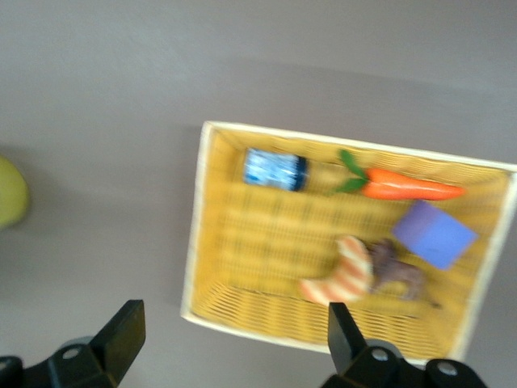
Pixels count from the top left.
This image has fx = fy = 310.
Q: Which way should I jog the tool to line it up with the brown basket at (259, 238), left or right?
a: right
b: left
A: a
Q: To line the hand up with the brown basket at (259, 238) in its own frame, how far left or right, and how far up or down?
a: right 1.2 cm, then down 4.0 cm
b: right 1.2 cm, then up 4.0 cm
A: a
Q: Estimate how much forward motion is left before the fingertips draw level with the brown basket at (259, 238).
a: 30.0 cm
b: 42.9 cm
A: a
